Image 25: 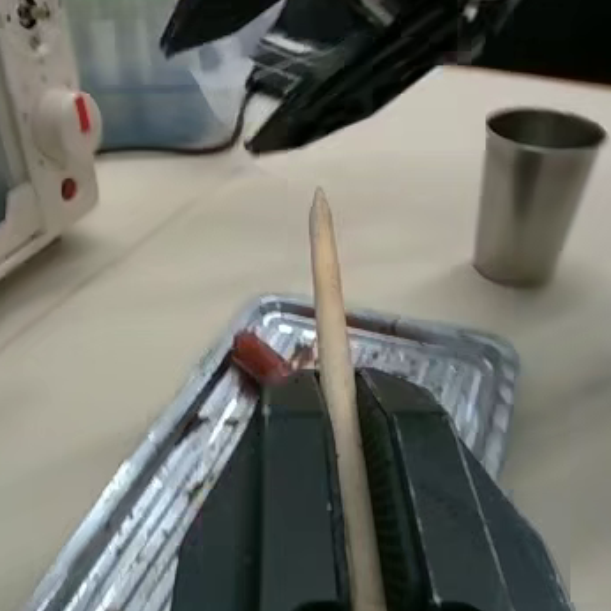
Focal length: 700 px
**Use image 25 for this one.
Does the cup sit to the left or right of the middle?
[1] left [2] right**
[2] right

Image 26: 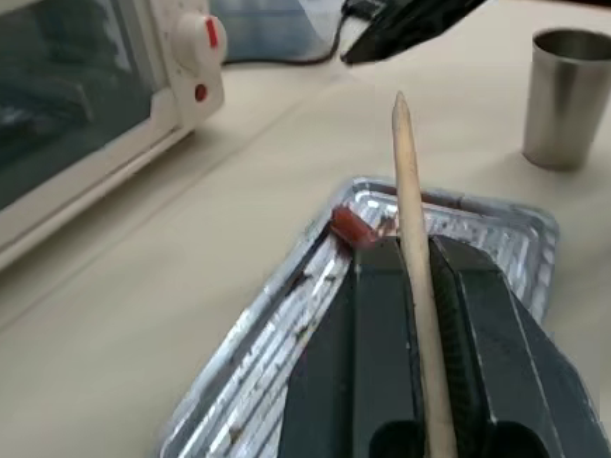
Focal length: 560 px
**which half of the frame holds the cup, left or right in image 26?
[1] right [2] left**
[1] right

